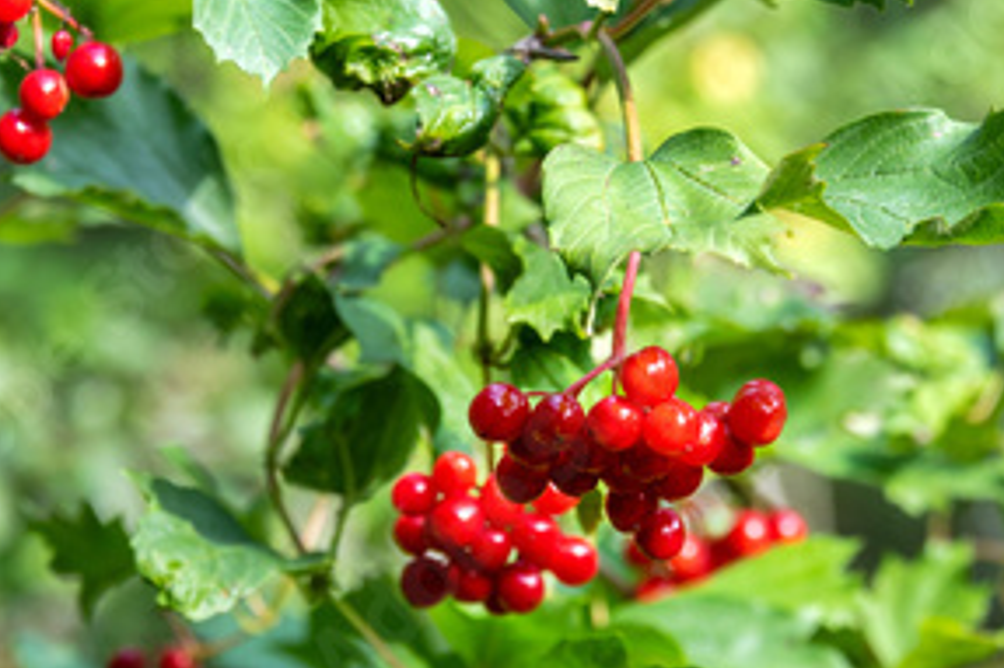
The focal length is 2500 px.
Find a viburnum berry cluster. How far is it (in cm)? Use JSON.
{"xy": [627, 445], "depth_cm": 39.4}
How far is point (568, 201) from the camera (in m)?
0.379
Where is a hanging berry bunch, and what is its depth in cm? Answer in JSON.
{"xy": [484, 540], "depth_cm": 42.9}
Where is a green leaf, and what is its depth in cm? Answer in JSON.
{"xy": [939, 183], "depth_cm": 38.7}
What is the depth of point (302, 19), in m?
0.410
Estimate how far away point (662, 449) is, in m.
0.394
